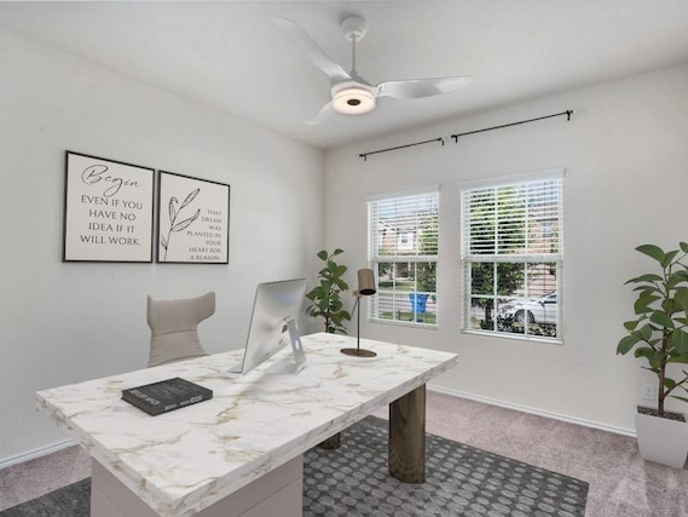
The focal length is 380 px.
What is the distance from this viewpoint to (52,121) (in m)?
2.69

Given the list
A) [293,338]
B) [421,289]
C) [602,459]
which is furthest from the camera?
[421,289]

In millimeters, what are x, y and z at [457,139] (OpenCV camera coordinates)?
(1148, -1194, 3797)

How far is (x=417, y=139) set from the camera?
410 cm

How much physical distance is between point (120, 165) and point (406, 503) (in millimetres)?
3055

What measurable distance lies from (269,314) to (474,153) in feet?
9.44

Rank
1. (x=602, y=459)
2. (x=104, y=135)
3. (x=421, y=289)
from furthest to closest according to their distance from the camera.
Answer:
(x=421, y=289)
(x=104, y=135)
(x=602, y=459)

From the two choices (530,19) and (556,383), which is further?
(556,383)

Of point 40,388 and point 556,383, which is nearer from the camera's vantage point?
point 40,388

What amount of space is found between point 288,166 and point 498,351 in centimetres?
301

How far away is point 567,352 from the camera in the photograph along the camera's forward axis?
3.15 m

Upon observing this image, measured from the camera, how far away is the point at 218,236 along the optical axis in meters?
3.70

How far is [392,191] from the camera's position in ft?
14.1

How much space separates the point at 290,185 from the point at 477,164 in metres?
2.10

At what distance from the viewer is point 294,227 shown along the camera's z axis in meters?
4.55

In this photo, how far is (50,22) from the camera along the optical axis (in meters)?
2.42

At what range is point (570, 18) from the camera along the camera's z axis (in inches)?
88.2

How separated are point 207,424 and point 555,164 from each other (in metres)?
3.30

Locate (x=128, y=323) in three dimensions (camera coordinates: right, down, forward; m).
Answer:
(-1.70, 0.52, 3.07)

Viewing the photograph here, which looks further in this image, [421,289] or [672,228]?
[421,289]

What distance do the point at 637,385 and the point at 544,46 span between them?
257 centimetres

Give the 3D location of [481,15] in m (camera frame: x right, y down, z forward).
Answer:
(0.82, -1.44, 2.22)

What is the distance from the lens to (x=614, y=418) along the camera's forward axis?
2915 millimetres
